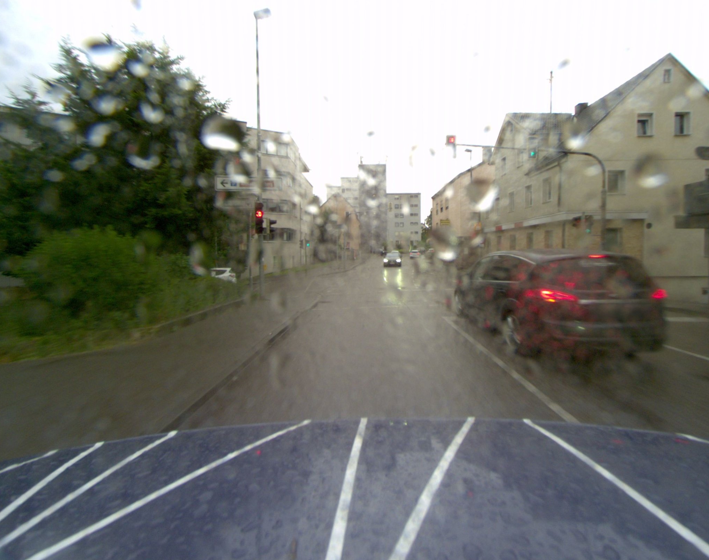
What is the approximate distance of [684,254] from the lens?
15042 mm

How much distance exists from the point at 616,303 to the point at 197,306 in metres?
9.26

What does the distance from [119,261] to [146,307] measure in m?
1.02

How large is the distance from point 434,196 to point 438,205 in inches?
58.8

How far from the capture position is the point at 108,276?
233 inches

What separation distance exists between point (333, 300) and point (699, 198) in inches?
457

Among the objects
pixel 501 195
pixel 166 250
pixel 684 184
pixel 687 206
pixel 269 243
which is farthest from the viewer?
pixel 269 243

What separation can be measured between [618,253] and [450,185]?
22554 millimetres

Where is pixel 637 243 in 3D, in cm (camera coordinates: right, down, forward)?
(1412, -183, 1519)

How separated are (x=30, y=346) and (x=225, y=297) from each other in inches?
205

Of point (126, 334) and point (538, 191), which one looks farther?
point (538, 191)

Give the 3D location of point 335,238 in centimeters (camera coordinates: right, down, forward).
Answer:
(-264, -595, 4458)

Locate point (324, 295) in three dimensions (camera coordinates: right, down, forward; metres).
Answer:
(-1.32, 0.68, 14.40)

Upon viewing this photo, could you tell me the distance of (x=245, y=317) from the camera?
8.56 meters

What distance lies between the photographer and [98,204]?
11388mm

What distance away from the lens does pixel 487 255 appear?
26292 mm

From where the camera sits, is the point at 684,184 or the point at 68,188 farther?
the point at 684,184

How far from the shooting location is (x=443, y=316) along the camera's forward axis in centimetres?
853

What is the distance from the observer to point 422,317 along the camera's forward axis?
8.54 metres

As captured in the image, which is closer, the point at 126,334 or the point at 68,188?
the point at 126,334

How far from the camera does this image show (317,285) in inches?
765

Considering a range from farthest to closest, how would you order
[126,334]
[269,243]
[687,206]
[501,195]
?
[269,243] > [501,195] > [687,206] > [126,334]

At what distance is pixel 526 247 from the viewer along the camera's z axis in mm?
19693
